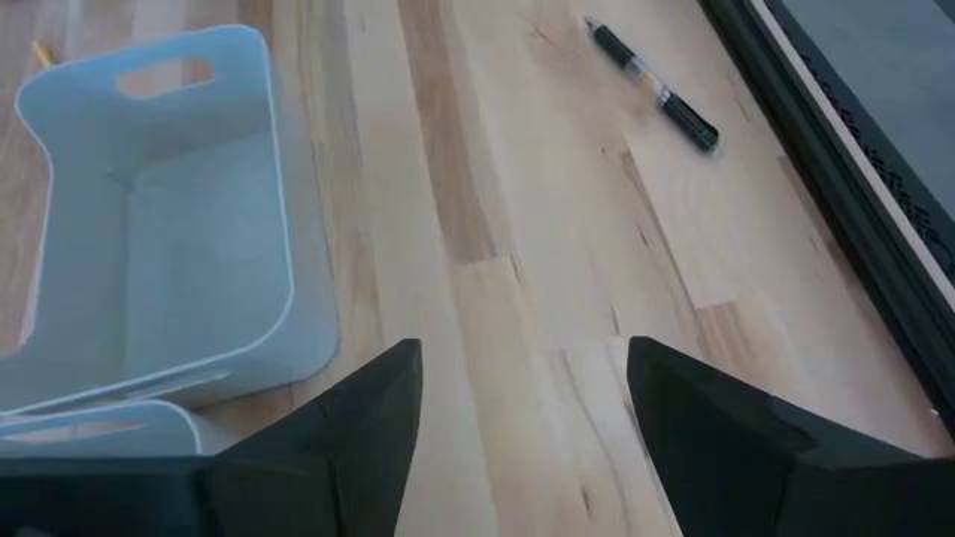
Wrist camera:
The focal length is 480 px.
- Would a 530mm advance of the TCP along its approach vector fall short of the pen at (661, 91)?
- nope
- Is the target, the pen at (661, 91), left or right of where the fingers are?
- For alignment with the pen at (661, 91), the direction of travel is right.
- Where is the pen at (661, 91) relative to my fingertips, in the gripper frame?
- In the end effector's own frame, reaching the pen at (661, 91) takes a move of 115mm to the right, 56mm up and 259mm forward.
